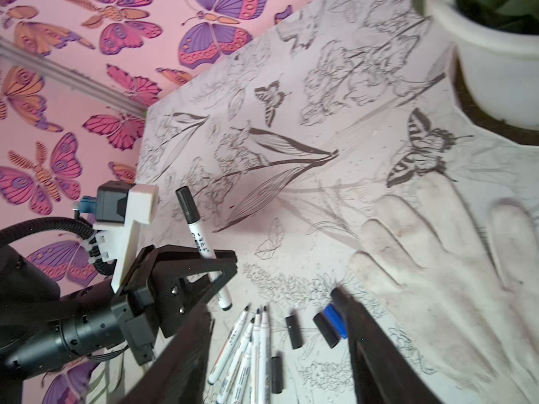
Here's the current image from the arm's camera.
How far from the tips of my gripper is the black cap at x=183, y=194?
Looks like 18.0 centimeters.

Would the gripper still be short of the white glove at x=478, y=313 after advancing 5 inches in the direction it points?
No.

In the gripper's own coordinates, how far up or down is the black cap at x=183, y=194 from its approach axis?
For the arm to point straight at the black cap at x=183, y=194, its up/down shift in the gripper's own frame is 3.6 centimeters down.

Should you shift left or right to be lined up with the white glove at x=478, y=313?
Should be right.

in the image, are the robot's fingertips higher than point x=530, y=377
Yes.

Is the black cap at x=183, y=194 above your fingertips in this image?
Yes.

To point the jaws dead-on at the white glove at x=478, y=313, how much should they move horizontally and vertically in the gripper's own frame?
The gripper should go 17.1 centimeters to the right and 10.6 centimeters down.

